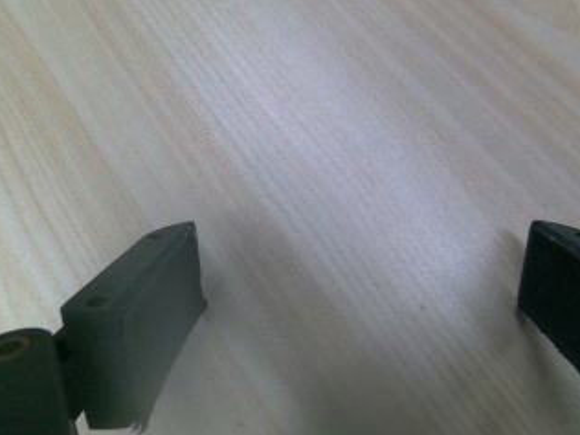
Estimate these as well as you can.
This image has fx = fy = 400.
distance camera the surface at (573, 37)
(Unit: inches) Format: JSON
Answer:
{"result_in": 4}
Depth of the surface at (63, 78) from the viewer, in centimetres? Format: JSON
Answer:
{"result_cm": 13}
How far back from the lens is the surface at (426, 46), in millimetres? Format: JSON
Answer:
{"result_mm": 114}
